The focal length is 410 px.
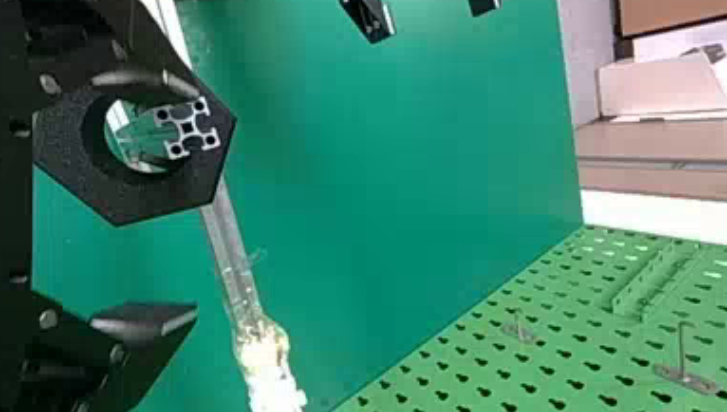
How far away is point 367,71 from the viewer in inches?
27.07

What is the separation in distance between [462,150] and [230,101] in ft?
1.50

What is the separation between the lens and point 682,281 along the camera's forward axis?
0.77 metres

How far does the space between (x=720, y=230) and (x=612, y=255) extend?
1.196 ft

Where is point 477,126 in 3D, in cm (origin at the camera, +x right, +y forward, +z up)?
(23.5, 83.6, 16.4)

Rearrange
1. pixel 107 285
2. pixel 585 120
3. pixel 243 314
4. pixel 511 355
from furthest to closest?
pixel 585 120 → pixel 511 355 → pixel 107 285 → pixel 243 314

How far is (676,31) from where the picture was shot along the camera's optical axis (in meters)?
2.25

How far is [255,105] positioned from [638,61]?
2.44 meters

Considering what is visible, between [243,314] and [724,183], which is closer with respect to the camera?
[243,314]

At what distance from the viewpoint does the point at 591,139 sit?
206.3 centimetres

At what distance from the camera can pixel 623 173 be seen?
156.3cm

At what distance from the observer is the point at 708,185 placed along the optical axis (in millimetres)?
1282

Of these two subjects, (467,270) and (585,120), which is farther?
(585,120)

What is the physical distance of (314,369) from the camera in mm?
696

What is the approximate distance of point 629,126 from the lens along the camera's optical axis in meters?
2.10

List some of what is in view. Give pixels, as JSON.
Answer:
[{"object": "nut", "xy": [131, 200]}]

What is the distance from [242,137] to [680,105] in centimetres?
237.2

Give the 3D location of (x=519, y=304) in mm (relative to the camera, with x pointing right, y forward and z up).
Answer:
(329, 856, -209)
